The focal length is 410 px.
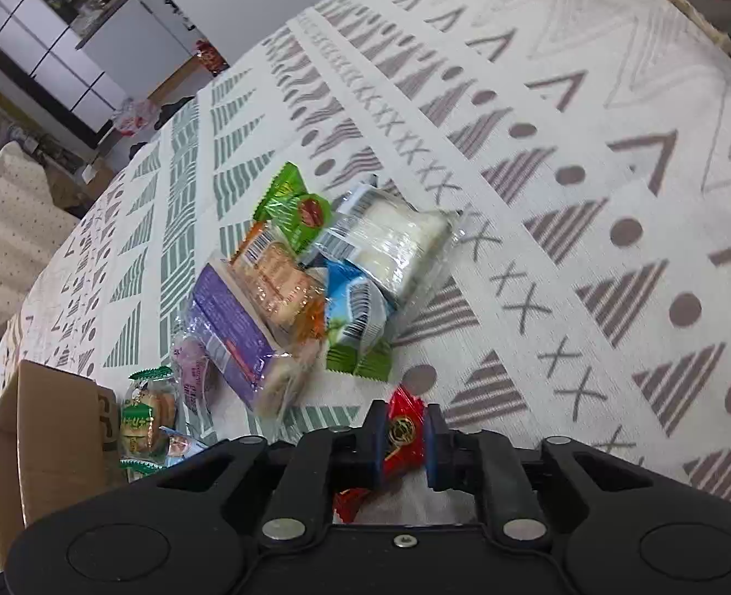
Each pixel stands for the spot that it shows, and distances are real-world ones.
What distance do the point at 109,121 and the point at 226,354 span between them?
3.388 meters

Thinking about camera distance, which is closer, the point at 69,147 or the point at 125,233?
the point at 125,233

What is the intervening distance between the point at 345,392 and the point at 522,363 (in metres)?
0.087

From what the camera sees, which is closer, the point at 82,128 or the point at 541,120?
the point at 541,120

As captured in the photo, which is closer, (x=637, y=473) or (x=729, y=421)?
(x=637, y=473)

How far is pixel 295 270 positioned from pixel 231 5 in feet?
4.729

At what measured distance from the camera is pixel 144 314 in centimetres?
33.5

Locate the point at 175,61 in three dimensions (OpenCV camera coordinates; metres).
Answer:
(-1.235, -1.485, 2.081)

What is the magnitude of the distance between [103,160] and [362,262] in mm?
2253

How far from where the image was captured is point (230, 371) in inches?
8.31

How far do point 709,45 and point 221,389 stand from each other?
38.7 cm

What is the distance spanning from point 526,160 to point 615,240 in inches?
2.74

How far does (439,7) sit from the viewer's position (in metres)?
0.320

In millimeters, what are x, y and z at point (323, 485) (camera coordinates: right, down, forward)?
(-8, 35, 71)

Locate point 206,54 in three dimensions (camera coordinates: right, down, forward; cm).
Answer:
(-72.7, -106.6, 148.6)

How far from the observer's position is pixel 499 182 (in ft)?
0.675

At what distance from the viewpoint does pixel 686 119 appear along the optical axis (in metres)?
0.154

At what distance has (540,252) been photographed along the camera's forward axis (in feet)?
0.584

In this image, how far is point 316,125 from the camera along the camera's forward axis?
323mm

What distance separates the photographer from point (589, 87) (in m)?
0.201

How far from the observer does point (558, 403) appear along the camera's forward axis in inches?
5.88

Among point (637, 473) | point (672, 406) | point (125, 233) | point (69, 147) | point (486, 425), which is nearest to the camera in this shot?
point (637, 473)

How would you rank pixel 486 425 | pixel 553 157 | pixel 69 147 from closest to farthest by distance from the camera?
pixel 486 425 → pixel 553 157 → pixel 69 147
